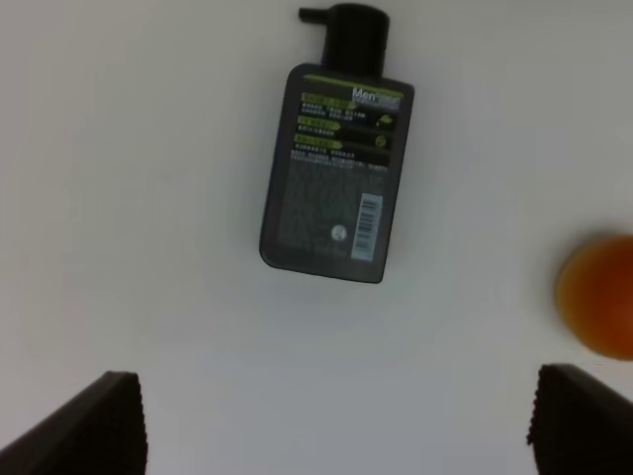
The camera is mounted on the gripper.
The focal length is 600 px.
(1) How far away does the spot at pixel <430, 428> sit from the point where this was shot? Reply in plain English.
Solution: 33.5 cm from the camera.
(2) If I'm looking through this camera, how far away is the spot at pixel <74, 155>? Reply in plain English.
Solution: Roughly 32.0 cm.
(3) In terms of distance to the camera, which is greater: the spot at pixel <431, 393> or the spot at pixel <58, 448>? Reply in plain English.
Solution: The farther one is the spot at pixel <431, 393>.
